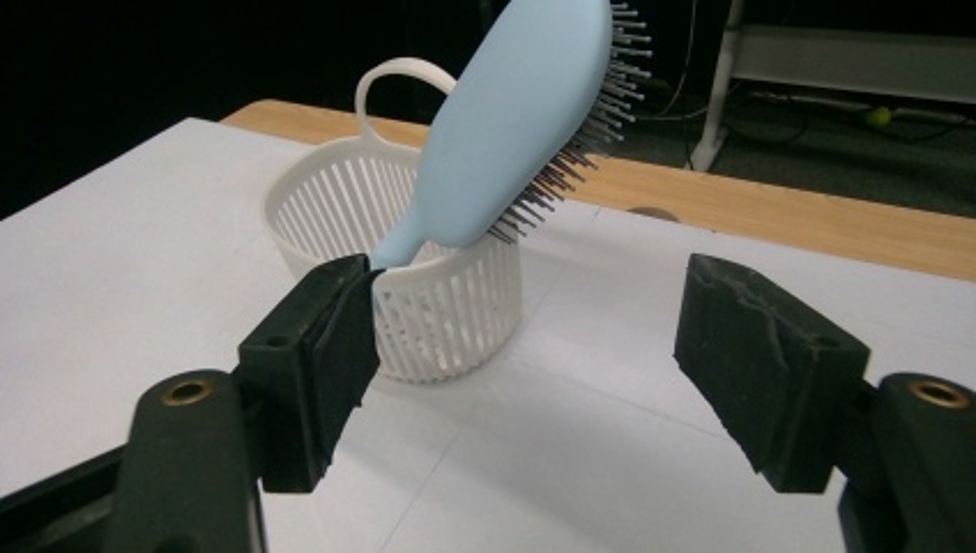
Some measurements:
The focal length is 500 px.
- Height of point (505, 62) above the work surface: 15.9 centimeters
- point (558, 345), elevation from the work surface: 0.0 centimeters
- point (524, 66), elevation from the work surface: 16.1 centimeters
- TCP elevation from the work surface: 14.4 centimeters
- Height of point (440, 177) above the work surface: 11.8 centimeters
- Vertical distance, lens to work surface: 22.7 centimeters
